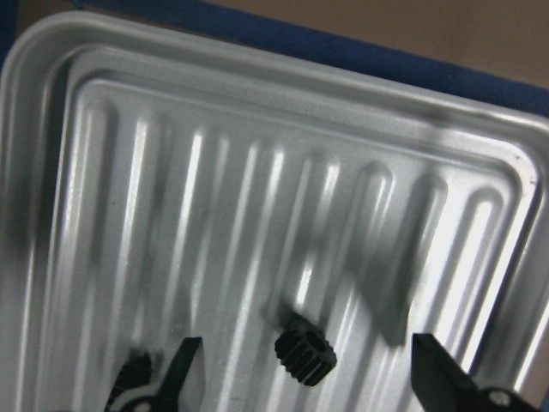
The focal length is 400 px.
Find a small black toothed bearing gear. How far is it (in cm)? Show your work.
Pixel: (304, 351)
Opposite edges: (284, 331), (327, 374)
Size in pixels = sqrt((327 - 284)^2 + (374 - 331)^2) = 61 px
True size: about 2.1 cm
Depth = focal length * true size / size in pixels = 400 * 2.1 / 61 = 13.8 cm
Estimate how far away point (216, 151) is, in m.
0.14
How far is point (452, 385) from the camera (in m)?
0.11
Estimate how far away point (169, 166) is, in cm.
14.7
